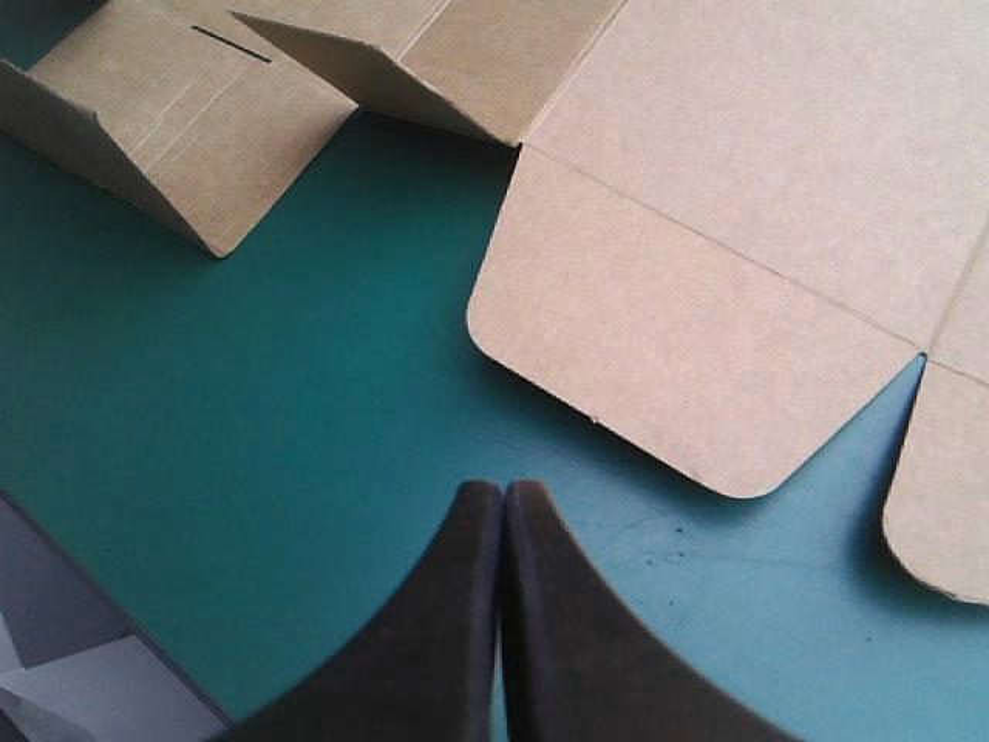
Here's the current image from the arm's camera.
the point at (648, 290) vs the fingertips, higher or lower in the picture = higher
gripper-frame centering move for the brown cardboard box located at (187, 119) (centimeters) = left 15, then up 4
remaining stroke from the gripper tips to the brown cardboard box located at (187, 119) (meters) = 0.29
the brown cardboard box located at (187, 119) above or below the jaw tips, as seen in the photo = above
